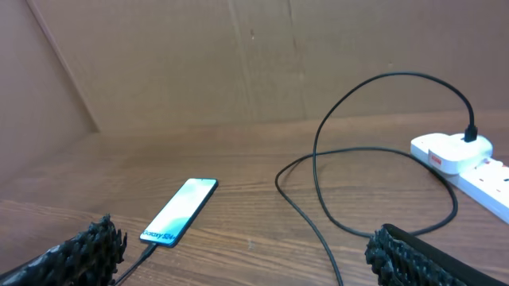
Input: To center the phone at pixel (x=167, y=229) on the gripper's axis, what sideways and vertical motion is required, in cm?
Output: Move 14.1cm to the left and 23.6cm down.
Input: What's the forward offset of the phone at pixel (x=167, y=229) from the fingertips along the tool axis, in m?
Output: Roughly 0.253m.
